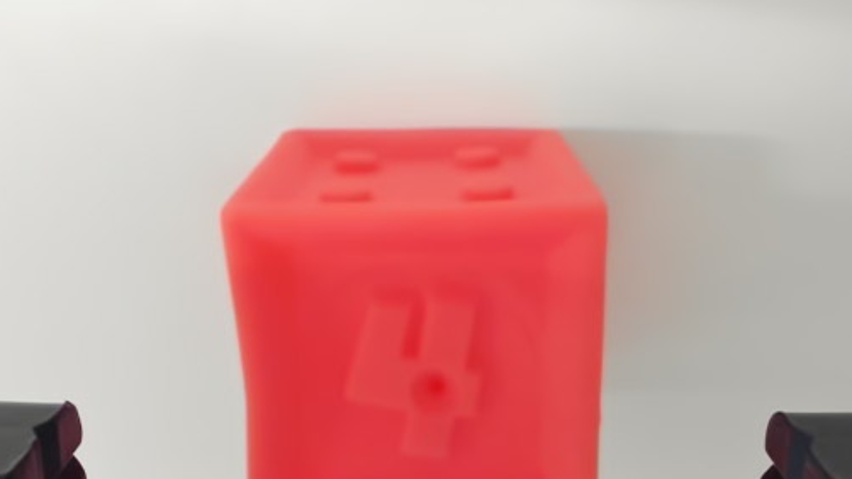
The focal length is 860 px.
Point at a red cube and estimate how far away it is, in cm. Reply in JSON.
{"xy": [418, 270], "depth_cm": 12.5}
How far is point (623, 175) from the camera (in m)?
0.169
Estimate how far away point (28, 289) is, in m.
0.175
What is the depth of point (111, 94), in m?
0.163
